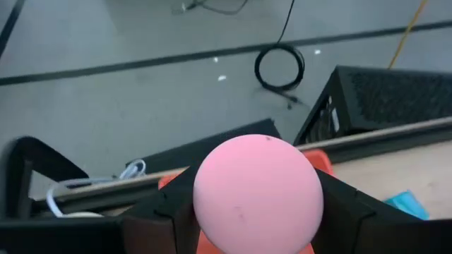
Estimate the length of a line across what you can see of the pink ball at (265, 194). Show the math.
Real span ≈ 4.3 cm
Edge pixels: (193, 194), (322, 194)
Span in the image = 322 - 193 = 129 px
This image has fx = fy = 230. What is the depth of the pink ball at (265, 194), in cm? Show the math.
Depth = focal length * real span / span in the image = 230 * 4.3 / 129 = 7.7 cm
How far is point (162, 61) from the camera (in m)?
1.53
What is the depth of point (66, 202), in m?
0.22
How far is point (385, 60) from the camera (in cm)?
158.0
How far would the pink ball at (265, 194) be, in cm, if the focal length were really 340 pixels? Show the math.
Depth = focal length * real span / span in the image = 340 * 4.3 / 129 = 11.3 cm
